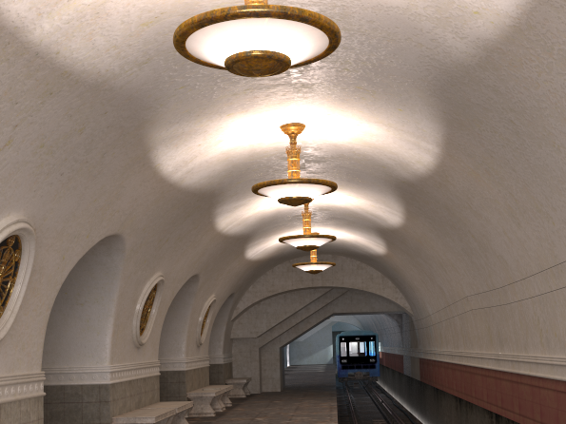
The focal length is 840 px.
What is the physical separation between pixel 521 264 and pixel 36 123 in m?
5.91

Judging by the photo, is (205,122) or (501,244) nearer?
(205,122)

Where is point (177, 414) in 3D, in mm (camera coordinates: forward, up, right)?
(13335, -3241, -1695)

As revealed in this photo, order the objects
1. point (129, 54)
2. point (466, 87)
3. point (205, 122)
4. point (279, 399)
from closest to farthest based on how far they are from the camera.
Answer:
point (129, 54), point (466, 87), point (205, 122), point (279, 399)

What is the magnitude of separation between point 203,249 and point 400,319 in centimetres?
1648

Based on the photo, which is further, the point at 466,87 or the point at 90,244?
the point at 90,244

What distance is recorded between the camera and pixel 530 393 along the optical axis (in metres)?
10.6

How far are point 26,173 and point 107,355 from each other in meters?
5.05

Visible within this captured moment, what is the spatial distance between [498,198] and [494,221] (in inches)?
33.3

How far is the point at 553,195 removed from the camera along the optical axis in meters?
7.68

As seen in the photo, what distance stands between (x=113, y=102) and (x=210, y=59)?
7.90ft

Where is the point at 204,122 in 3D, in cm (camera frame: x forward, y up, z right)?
(909, 95, -84)

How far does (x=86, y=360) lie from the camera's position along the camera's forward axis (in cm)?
1158

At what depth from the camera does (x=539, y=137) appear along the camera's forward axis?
7.02 m

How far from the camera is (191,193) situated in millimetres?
11571

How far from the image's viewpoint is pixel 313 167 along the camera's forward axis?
40.6ft

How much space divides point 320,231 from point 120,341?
8.00 metres

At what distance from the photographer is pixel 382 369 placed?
147ft

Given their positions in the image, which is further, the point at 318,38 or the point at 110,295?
the point at 110,295

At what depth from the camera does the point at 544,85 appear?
618 cm

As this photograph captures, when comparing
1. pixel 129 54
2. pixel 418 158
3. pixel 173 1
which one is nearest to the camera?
pixel 173 1

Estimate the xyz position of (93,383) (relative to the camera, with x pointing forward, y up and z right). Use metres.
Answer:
(11.50, -2.37, -2.62)

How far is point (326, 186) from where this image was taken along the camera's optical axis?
31.9 ft
